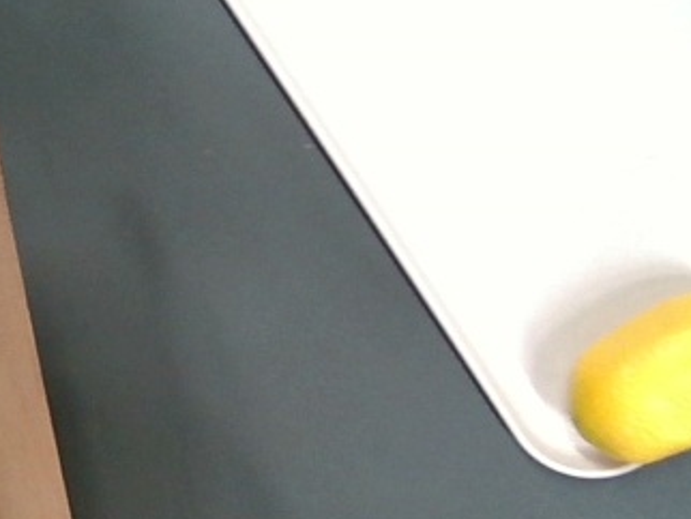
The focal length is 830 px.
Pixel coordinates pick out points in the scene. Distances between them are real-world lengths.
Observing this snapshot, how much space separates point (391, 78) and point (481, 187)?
0.06m

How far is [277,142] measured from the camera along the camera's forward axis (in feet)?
1.23

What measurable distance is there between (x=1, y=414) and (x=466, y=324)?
216mm

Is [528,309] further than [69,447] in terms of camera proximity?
No

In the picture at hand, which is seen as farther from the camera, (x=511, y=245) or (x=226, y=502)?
(x=226, y=502)

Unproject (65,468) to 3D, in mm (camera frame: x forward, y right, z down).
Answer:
(403, -141, 106)

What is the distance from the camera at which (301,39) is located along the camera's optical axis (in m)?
0.36

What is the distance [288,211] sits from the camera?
37.6cm

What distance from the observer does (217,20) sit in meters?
0.37

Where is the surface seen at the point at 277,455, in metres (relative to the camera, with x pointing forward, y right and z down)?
(0.390, -0.032, 0.093)

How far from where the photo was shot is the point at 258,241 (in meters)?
0.38

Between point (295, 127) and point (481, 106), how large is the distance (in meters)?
0.08

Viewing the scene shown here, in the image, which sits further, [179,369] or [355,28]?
[179,369]

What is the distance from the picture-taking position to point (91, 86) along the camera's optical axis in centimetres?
38.0

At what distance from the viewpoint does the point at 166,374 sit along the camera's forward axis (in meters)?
0.39

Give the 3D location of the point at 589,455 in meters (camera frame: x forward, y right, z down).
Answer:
(0.369, 0.103, 0.084)

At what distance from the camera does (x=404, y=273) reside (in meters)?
0.37

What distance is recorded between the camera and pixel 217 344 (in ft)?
1.27

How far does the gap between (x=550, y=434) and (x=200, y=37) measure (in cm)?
23.4

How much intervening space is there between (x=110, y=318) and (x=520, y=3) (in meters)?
0.23

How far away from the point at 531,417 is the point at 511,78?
5.73 inches
